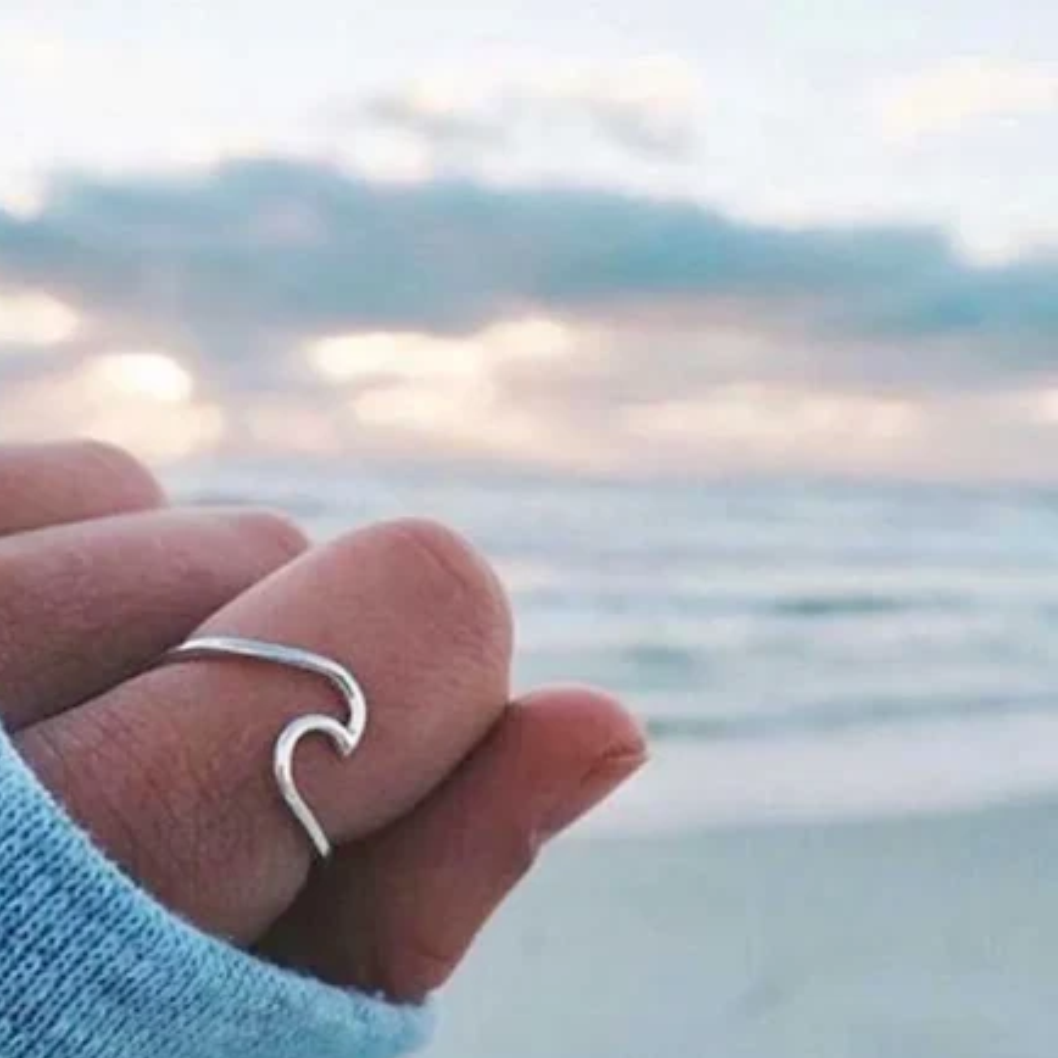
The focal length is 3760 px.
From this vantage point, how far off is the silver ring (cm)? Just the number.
29.4
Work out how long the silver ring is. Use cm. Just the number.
1.9
